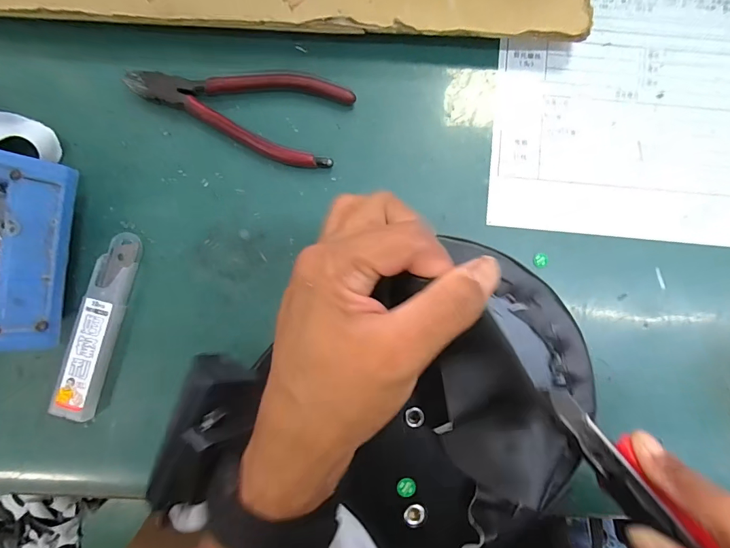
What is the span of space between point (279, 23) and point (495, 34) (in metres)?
0.15

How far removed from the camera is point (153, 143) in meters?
0.28

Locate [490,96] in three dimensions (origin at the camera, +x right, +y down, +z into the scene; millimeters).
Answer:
(90, -127, 285)

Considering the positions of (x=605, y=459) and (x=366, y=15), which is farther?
(x=366, y=15)

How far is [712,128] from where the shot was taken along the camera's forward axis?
28.2 cm

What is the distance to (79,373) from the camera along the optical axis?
266 millimetres

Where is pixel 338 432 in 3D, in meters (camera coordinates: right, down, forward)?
(-0.009, 0.055, 0.139)

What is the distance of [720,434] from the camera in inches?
10.51

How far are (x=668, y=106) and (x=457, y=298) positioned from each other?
0.864ft

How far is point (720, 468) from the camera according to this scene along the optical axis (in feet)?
0.86

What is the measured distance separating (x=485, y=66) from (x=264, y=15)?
158mm

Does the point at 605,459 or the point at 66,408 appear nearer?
the point at 605,459

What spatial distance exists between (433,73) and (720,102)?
0.20m

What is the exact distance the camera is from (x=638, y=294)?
0.902ft

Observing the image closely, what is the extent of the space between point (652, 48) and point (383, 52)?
0.19 m

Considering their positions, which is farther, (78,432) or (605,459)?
(78,432)

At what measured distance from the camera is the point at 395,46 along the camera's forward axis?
0.927 ft

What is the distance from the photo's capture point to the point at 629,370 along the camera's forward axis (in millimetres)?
270

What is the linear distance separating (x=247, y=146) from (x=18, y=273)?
0.16 m

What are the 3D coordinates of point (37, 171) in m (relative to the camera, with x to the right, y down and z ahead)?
(-0.202, -0.063, 0.245)

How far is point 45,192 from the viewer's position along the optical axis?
25.1cm
